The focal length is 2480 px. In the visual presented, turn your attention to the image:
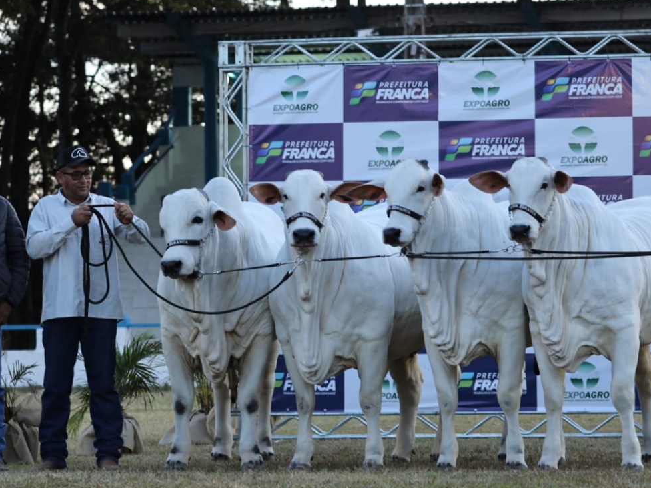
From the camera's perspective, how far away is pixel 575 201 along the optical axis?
58.2 feet

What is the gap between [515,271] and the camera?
689 inches

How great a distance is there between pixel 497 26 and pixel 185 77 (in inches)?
410

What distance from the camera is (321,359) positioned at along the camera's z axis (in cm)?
1745

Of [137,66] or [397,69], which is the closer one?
[397,69]

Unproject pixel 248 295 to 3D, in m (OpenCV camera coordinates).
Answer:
(-0.56, 0.37, 17.93)

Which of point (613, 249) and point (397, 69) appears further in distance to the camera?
point (397, 69)

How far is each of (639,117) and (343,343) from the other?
656 cm

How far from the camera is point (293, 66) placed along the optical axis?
23837 millimetres

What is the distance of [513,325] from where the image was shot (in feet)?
57.0

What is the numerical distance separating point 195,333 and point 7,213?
159 centimetres

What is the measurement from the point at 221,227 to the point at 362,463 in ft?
7.10

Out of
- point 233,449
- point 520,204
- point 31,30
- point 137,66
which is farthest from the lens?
point 137,66

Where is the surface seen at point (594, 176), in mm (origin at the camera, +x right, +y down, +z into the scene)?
(2535, -638, 23402)

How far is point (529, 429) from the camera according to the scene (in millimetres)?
25304

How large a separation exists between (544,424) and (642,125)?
3.80 metres

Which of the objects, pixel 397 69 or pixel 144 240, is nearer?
pixel 144 240

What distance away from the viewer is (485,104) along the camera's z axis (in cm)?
2364

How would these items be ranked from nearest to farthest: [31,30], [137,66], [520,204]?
[520,204] → [31,30] → [137,66]

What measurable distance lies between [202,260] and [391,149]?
6648 millimetres

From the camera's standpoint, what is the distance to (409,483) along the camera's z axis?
15.0m

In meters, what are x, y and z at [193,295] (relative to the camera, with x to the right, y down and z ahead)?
(-0.93, 0.36, 17.51)

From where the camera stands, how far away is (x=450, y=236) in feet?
57.9
